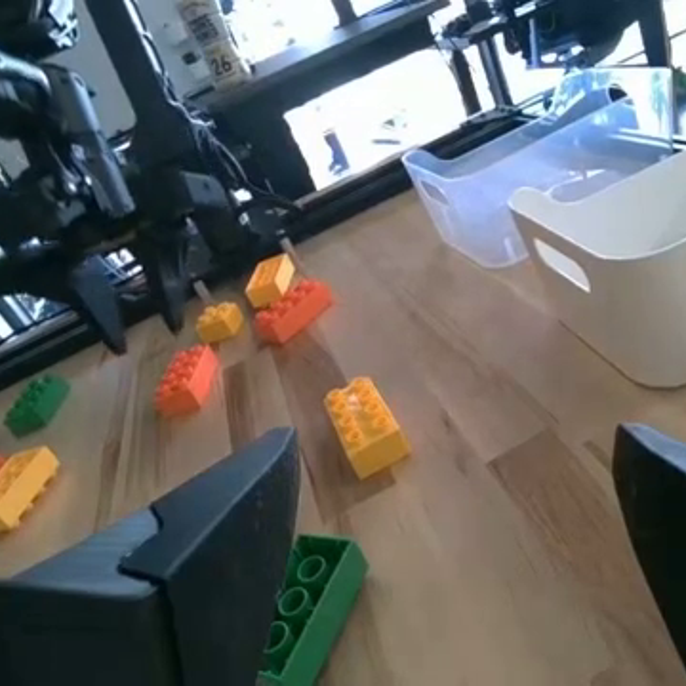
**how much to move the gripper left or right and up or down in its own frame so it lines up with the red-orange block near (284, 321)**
Left by 11.2 centimeters / down by 11.0 centimeters.

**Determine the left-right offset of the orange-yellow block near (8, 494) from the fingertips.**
Left by 29.0 centimeters.

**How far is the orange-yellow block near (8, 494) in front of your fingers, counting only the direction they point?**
27.0 centimeters.

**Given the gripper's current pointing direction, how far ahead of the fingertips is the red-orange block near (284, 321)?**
39.9 centimeters.

